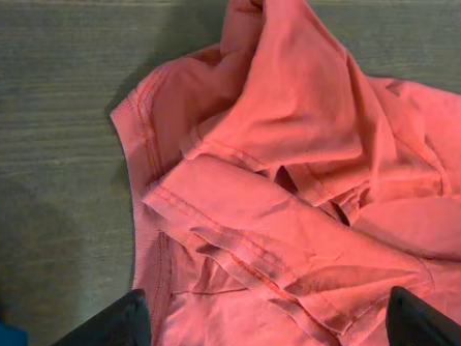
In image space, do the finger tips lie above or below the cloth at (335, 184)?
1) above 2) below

2) below

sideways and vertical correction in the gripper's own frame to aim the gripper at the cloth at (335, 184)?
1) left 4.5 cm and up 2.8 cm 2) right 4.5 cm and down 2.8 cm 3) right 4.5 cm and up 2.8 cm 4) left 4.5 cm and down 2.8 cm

2) right 4.5 cm and down 2.8 cm

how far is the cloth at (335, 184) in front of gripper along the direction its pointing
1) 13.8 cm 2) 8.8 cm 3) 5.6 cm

1) 13.8 cm

